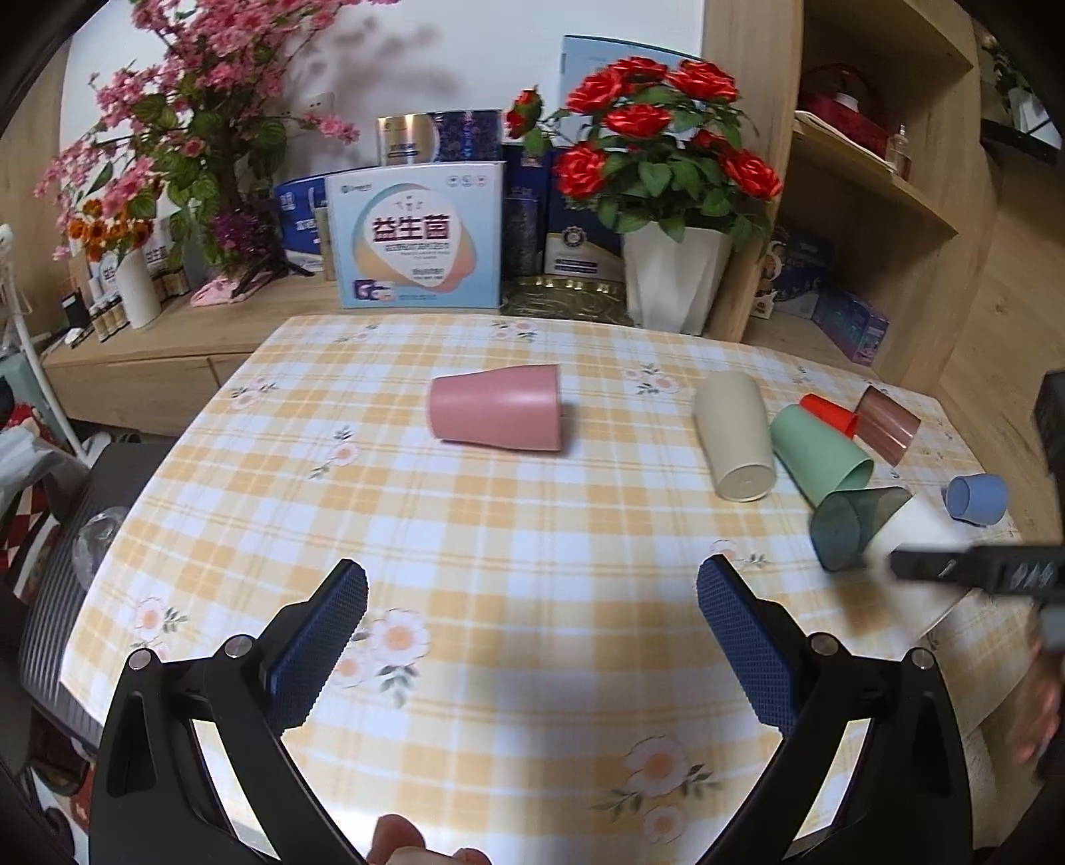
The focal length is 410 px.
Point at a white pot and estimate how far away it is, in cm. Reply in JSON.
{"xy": [671, 281], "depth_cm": 50.8}
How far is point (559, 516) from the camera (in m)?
0.300
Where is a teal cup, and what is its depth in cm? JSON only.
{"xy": [823, 460], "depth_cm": 28.8}
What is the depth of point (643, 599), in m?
0.251
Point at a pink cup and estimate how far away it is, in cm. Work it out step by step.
Location: (512, 406)
Edges: (427, 410), (560, 407)
Size in the image = √((560 − 427)² + (410 − 407)²) = 133 px
Physical size ≈ 10.6 cm
Depth = focal length × physical size ÷ size in the image = 410 × 10.6 ÷ 133 = 32.7 cm
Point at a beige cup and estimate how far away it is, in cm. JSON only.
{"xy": [726, 406], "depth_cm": 32.4}
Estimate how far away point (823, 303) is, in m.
0.712
